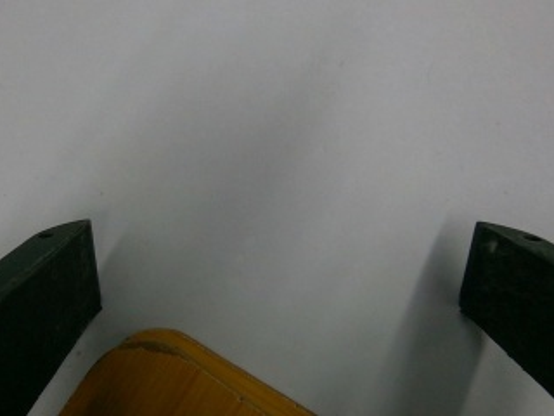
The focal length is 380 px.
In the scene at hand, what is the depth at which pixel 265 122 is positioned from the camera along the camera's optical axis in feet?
0.356

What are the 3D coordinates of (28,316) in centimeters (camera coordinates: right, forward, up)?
(-4.1, 5.8, -1.8)

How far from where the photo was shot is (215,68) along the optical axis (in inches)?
4.40

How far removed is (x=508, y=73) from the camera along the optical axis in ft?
0.389

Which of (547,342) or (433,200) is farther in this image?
(433,200)

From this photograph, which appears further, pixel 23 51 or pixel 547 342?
pixel 23 51

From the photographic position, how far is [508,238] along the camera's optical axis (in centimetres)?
7.7

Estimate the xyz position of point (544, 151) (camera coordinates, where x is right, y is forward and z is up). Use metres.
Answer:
(0.076, 0.113, 0.016)

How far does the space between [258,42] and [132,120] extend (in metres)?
0.045

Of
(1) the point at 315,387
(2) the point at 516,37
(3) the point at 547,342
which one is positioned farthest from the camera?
(2) the point at 516,37

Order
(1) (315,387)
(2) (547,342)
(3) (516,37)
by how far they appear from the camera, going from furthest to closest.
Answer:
(3) (516,37)
(1) (315,387)
(2) (547,342)

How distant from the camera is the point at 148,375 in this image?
3.20 inches

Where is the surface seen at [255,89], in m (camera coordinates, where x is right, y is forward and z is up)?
(-0.007, 0.111, 0.035)

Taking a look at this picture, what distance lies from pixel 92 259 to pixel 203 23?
0.262ft

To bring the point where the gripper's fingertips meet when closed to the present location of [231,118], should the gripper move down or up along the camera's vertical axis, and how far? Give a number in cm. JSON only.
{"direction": "up", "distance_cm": 3.3}

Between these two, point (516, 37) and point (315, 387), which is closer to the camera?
point (315, 387)

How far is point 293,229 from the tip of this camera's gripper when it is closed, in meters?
0.014

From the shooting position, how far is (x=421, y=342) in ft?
0.316

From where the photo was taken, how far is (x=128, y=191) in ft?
0.328

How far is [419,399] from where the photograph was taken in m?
0.093

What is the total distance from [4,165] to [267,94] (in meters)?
0.078

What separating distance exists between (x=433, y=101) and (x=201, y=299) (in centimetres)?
8.7

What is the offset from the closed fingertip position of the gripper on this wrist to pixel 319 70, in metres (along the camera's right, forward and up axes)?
(0.012, 0.000, 0.049)

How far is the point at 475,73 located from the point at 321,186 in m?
0.060

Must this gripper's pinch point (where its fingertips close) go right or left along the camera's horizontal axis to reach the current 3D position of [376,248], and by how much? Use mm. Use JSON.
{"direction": "right", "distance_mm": 26}

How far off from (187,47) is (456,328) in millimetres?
108

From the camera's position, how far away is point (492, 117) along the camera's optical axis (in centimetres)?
11.4
